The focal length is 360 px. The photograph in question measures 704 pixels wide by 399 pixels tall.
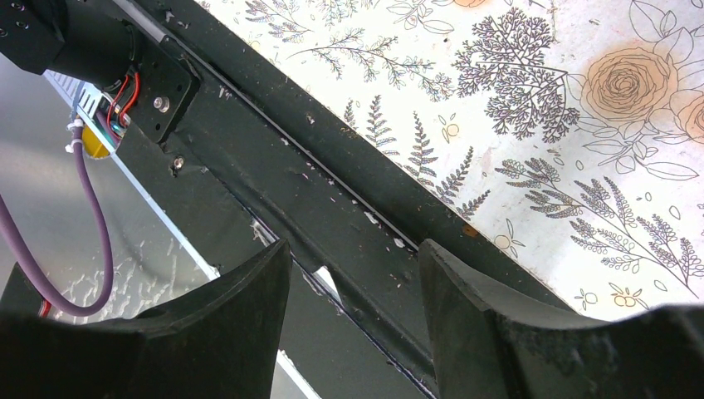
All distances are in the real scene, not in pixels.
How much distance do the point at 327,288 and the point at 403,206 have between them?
0.08 m

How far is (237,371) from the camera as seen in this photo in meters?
0.08

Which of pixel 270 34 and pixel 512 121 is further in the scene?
pixel 270 34

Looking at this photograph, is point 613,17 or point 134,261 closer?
point 613,17

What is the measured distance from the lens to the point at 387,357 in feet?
0.74

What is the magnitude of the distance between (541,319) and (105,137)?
419mm

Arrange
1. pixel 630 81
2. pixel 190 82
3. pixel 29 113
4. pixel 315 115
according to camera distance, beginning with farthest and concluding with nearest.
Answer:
pixel 29 113, pixel 190 82, pixel 315 115, pixel 630 81

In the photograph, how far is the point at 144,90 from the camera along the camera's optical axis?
324 millimetres

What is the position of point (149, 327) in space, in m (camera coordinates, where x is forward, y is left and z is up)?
(0.059, 0.034, -0.021)

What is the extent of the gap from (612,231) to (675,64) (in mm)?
88

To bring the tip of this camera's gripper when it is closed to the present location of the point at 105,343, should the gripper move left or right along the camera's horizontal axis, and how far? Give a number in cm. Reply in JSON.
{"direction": "left", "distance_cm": 3.0}

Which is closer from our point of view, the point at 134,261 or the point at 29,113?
the point at 134,261

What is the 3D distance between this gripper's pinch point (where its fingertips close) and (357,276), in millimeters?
95

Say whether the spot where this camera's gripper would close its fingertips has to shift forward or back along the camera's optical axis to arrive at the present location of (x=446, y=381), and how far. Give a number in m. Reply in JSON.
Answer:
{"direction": "back", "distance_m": 0.044}

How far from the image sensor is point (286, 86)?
27.2cm

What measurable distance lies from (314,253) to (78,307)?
20.4 cm

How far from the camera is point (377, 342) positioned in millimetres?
230

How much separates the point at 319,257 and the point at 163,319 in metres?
0.18

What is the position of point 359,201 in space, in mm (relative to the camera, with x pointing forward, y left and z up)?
(244, -2, 1)

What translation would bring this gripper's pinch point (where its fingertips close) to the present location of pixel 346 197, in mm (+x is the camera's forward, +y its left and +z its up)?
(97, 5, 23)

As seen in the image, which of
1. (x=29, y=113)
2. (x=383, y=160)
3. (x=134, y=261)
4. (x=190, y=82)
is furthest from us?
(x=29, y=113)

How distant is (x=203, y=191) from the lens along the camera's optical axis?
294mm

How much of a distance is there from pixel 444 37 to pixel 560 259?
14.9 centimetres

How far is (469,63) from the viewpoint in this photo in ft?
0.71

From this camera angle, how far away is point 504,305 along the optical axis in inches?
3.13

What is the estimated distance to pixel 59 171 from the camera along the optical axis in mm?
385

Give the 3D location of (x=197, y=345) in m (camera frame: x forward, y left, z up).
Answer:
(0.064, 0.028, -0.025)
